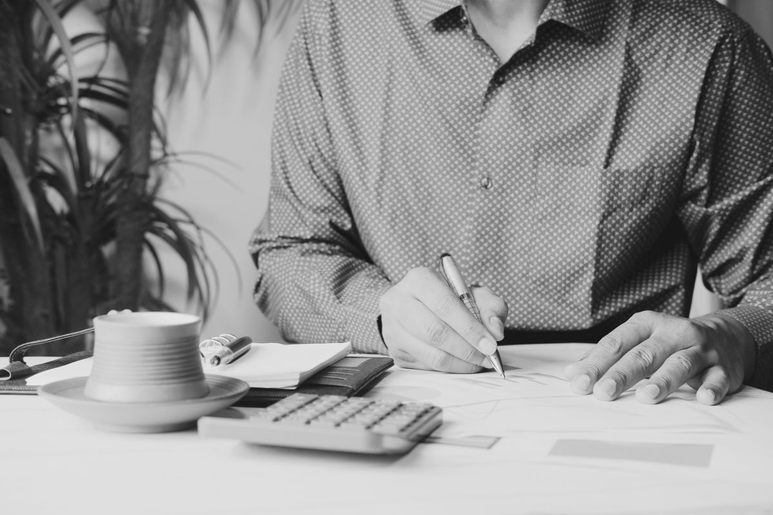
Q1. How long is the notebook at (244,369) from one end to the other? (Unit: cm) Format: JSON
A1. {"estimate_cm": 25.8}

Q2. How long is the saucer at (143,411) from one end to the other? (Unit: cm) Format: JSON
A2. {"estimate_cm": 13.9}

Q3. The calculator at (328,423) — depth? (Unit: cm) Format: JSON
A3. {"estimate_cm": 78.2}

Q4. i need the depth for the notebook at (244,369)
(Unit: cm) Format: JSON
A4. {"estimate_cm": 94.1}

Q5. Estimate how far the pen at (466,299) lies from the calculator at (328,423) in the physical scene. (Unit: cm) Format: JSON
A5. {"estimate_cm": 28.9}

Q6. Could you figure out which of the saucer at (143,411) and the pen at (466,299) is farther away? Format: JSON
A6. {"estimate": "pen"}

